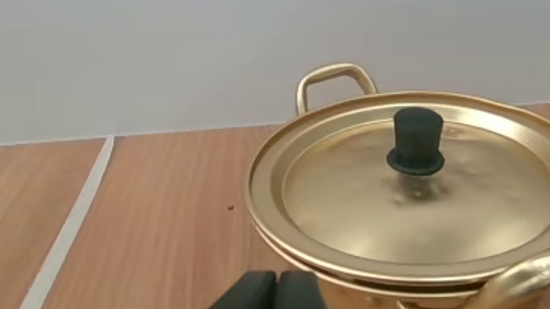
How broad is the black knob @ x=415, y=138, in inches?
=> 0.8 inches
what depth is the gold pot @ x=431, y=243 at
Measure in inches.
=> 9.5 inches
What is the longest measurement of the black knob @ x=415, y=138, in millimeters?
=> 32 millimeters
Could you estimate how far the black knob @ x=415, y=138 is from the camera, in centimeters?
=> 27.3 centimeters
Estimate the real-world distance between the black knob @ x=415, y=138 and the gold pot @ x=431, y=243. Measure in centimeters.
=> 5.3 centimeters
